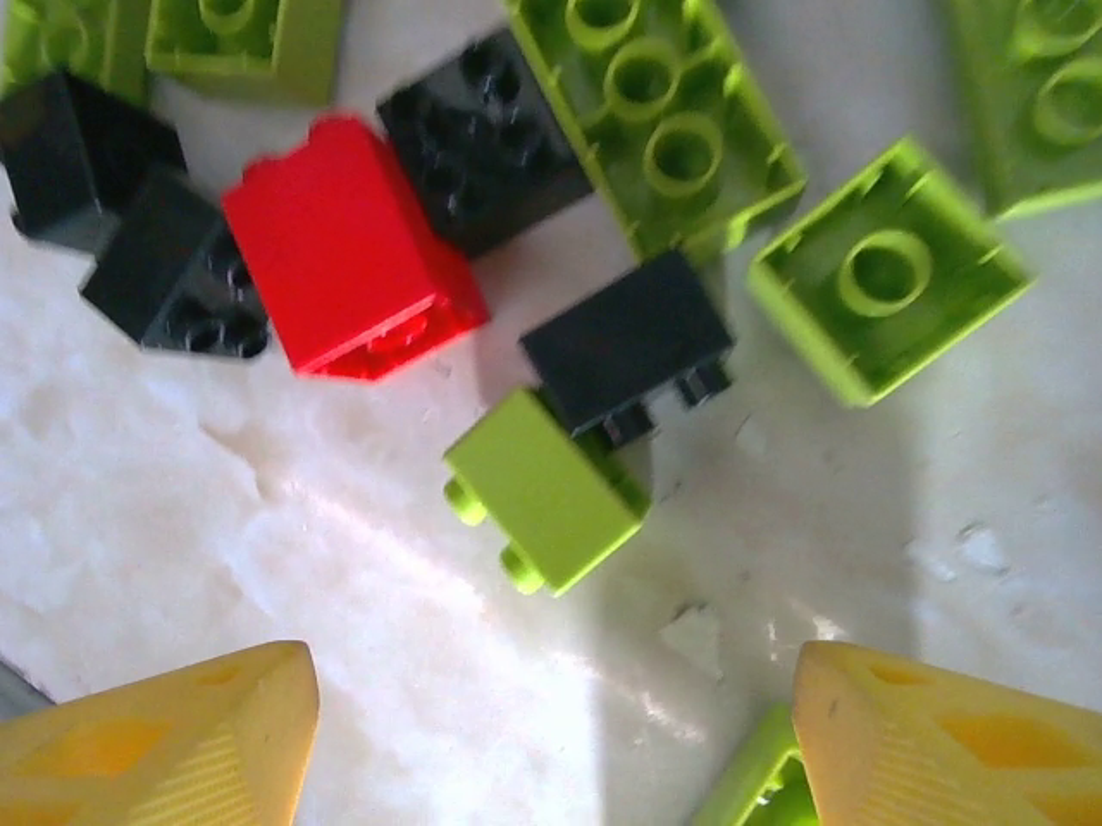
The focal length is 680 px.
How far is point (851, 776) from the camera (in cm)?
7.8
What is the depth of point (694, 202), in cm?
12.2
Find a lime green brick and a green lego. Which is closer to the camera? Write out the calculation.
Lime green brick: pixel (93, 38), depth ≈ 15.6 cm
Green lego: pixel (897, 267), depth ≈ 11.3 cm
Compare the depths: 11.3 < 15.6
Closer: green lego
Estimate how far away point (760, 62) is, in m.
0.136
